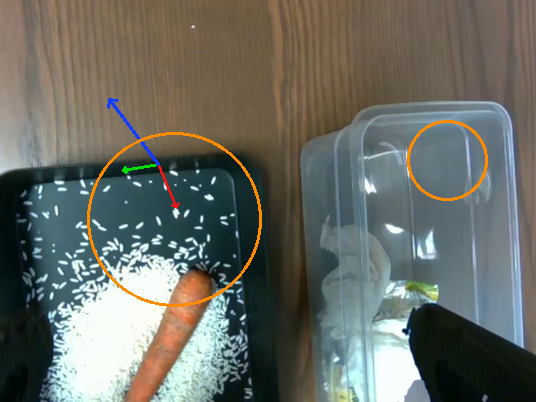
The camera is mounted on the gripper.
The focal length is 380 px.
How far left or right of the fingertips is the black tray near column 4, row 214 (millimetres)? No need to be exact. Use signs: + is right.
-155

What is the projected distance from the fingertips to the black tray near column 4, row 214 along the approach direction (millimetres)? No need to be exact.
157

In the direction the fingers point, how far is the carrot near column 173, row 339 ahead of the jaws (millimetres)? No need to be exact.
136

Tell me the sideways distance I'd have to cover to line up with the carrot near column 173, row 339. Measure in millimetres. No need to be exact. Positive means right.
-41

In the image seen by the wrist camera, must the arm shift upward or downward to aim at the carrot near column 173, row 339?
down

